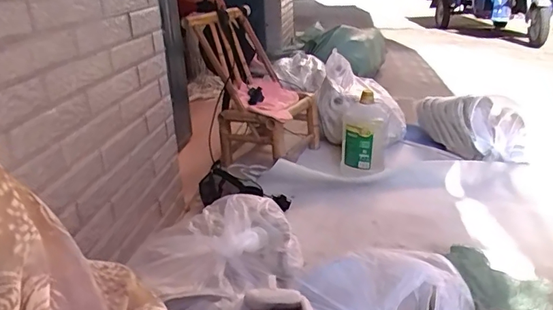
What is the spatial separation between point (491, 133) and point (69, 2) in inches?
63.74

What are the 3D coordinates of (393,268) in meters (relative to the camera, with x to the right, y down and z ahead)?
(0.212, 0.204, 0.829)

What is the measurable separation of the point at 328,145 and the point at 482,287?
1.075 m

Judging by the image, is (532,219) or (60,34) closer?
(60,34)

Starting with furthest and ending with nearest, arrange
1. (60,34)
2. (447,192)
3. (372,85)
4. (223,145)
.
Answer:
(372,85)
(223,145)
(447,192)
(60,34)

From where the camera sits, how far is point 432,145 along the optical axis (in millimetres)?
2120

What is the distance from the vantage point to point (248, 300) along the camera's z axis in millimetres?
652

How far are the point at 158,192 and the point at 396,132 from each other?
48.83 inches

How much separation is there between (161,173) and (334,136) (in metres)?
0.907

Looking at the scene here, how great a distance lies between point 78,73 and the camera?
93.9 cm

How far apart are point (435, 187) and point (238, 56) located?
0.981 metres

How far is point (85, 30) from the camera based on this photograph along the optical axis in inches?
37.58

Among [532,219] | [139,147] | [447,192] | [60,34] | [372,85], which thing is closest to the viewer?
[60,34]

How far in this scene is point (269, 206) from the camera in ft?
3.366

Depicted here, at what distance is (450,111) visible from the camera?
194.5 cm

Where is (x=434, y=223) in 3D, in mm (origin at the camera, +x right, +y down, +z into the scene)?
(520, 225, 1509)

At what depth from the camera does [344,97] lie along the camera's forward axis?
1.914 meters

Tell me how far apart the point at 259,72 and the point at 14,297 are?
9.087ft

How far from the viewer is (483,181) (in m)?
1.746

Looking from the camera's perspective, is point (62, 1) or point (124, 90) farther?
point (124, 90)

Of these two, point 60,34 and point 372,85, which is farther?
point 372,85

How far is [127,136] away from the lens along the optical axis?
3.780 ft

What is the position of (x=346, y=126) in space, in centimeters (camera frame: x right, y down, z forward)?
(27.2, -10.9, 177.3)
